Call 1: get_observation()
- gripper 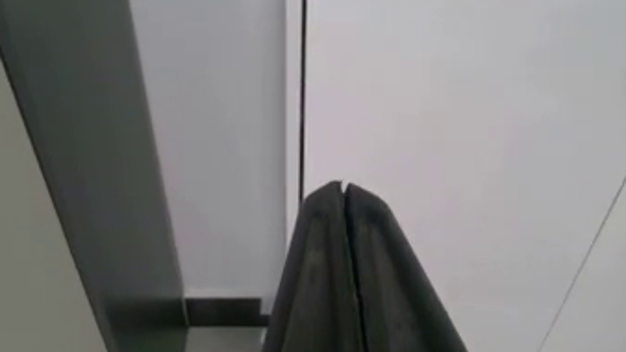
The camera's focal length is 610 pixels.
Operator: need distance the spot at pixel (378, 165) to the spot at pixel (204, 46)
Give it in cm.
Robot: 26.2
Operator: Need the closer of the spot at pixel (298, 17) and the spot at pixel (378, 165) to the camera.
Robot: spot at pixel (298, 17)
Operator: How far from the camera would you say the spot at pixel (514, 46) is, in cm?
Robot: 33.2
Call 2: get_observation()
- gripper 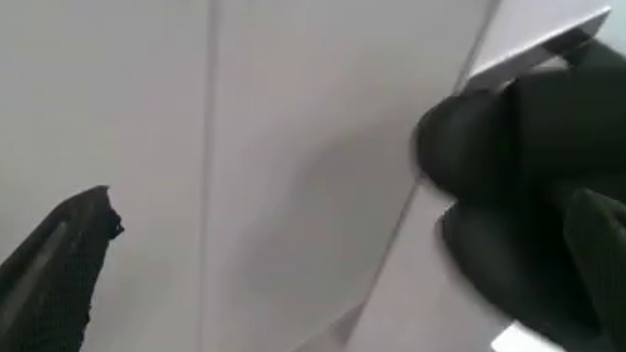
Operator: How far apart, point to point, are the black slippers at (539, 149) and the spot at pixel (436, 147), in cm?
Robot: 5.2
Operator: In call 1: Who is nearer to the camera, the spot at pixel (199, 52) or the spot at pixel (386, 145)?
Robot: spot at pixel (386, 145)
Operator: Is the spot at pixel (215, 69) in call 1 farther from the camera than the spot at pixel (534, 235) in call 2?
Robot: Yes
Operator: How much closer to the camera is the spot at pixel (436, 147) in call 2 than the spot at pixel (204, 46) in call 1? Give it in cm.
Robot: 24.0
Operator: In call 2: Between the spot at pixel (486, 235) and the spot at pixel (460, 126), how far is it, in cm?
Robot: 6.0
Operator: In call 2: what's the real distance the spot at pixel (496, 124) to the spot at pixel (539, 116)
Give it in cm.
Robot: 2.3
